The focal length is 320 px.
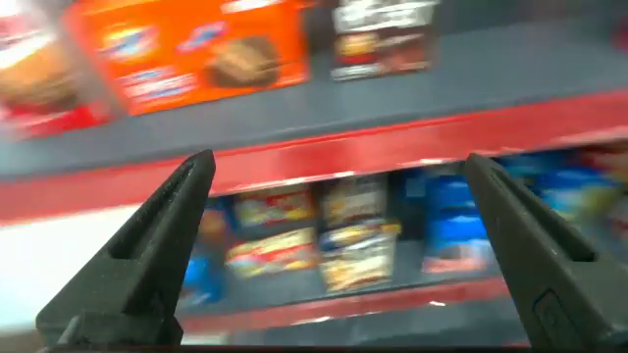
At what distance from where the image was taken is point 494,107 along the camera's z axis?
0.913ft

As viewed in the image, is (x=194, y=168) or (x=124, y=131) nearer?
(x=194, y=168)

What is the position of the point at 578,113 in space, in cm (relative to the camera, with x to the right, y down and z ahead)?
(23.1, -6.1, 27.9)

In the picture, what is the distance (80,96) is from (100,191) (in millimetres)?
92

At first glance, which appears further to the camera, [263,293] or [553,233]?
[263,293]

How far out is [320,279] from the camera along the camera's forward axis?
62.1cm

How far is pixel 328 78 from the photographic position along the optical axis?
0.328 m

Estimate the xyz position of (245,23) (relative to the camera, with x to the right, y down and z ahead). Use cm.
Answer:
(-5.8, -13.5, 27.2)

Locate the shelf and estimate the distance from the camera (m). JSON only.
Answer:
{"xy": [98, 191], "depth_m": 0.309}

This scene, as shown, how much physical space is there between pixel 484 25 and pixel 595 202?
442mm

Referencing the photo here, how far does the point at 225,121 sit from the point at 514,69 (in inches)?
11.03

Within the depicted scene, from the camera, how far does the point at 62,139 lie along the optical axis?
0.324 meters

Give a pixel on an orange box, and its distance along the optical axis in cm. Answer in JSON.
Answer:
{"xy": [186, 44], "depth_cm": 28.0}

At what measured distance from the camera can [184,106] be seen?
0.329 meters

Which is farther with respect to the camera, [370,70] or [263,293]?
[263,293]

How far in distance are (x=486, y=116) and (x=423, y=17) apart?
0.101 meters

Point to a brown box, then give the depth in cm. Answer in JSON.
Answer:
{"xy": [382, 39], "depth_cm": 28.9}

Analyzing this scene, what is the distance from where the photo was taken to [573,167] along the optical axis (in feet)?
1.852

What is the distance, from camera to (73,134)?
0.328 m

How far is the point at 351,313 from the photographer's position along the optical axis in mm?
608
